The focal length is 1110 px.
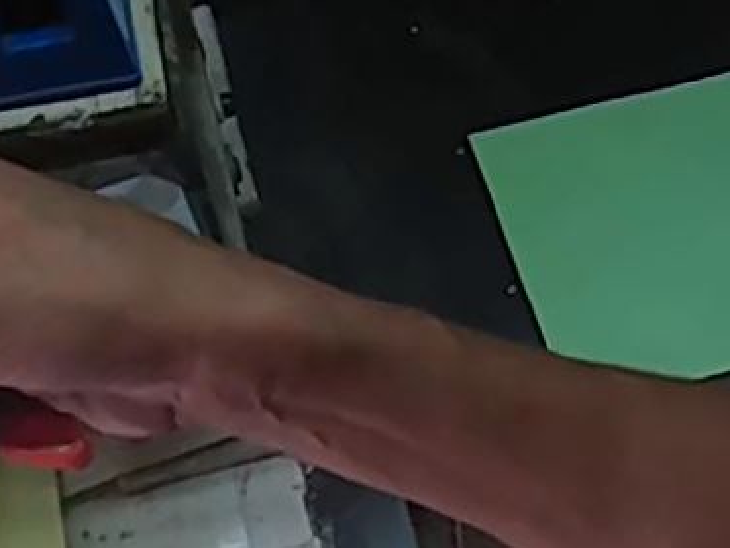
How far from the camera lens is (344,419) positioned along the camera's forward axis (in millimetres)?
313

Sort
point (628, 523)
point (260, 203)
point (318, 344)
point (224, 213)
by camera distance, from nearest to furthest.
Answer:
point (318, 344) < point (628, 523) < point (224, 213) < point (260, 203)

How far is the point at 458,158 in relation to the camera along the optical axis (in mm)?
789

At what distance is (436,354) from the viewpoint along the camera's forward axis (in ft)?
1.036

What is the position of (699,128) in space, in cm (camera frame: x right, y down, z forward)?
(23.2, -10.1, 76.6)

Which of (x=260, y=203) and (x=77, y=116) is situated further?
(x=260, y=203)

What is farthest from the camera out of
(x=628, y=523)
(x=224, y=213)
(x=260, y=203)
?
(x=260, y=203)

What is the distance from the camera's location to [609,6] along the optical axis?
3.179ft

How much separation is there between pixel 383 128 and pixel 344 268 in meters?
0.115

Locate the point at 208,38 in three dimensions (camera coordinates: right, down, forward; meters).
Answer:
(-0.117, -0.177, 0.825)

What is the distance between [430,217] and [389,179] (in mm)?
42

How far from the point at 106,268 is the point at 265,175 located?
50.5 cm

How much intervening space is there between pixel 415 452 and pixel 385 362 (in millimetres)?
35

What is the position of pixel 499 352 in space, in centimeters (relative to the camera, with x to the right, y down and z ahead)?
(3.9, 2.3, 32.4)

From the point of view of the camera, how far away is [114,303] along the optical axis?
0.883ft

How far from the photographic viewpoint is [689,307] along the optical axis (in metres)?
0.776

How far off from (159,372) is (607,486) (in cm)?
14.5

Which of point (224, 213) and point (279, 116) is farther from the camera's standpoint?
point (279, 116)

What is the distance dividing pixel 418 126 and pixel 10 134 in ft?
1.368

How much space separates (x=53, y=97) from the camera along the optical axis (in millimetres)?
449

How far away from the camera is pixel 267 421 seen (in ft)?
1.009

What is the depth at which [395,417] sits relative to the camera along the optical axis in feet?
1.038
